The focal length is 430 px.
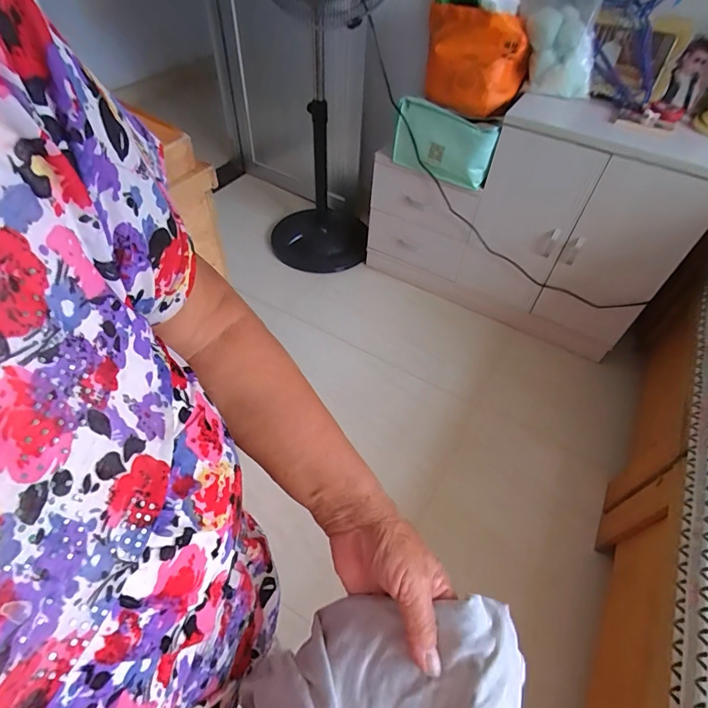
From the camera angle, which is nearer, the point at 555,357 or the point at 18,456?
the point at 18,456

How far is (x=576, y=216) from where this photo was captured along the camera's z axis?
1244 mm

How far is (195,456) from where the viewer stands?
217mm

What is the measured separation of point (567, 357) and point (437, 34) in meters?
1.13

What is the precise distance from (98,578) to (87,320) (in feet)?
0.33

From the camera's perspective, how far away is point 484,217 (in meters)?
1.36

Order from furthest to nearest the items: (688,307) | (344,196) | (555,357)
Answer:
(344,196) > (555,357) > (688,307)

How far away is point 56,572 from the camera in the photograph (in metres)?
0.15

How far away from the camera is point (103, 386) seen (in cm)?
17.9

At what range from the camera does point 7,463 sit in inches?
5.47

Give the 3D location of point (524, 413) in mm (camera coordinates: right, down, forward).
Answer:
(580, 201, 1452)

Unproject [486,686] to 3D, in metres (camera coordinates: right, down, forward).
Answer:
(0.081, 0.205, 0.263)

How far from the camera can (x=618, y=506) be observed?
1129mm

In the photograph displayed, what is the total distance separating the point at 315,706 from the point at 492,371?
137.9cm

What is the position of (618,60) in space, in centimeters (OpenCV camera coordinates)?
(73.3, -81.5, 118.7)

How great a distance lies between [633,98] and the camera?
3.871 ft

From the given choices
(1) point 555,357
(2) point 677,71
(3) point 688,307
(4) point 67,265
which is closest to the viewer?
(4) point 67,265

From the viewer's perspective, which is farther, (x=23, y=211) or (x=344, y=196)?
(x=344, y=196)

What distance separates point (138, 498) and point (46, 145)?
0.14 m

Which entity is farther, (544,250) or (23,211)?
(544,250)

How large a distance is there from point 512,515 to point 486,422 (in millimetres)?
309

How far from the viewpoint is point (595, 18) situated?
1121 mm

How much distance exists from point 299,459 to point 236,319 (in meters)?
0.12
